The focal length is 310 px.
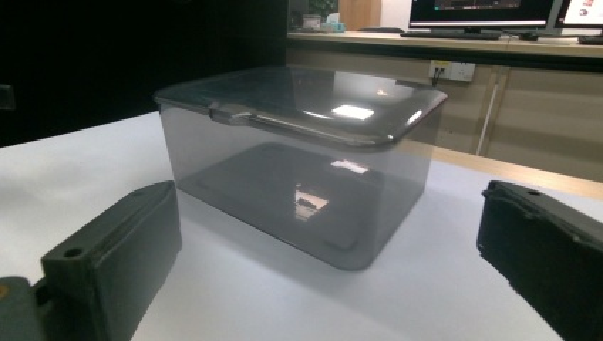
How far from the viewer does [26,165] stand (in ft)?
1.238

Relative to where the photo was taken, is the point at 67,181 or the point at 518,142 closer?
the point at 67,181

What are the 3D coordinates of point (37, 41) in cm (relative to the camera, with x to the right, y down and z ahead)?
(-77.3, -37.6, 90.1)

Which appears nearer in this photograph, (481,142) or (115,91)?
(115,91)

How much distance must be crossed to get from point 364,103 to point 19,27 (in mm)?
1094

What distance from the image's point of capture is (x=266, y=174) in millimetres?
231

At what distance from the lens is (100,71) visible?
108.9 cm

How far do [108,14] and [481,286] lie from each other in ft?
4.369

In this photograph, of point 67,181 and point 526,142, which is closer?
point 67,181

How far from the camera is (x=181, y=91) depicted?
276 mm

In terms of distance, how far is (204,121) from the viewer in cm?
25.4

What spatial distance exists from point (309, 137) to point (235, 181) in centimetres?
9.4

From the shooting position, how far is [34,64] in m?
0.905

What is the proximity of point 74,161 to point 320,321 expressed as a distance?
1.227 ft

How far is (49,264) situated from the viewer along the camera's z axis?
5.5cm

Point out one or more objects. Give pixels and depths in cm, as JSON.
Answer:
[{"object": "box", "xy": [299, 155], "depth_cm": 20.5}]

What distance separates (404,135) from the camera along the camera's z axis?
7.79 inches

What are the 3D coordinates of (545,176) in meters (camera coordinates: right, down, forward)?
(0.317, 0.009, 0.398)
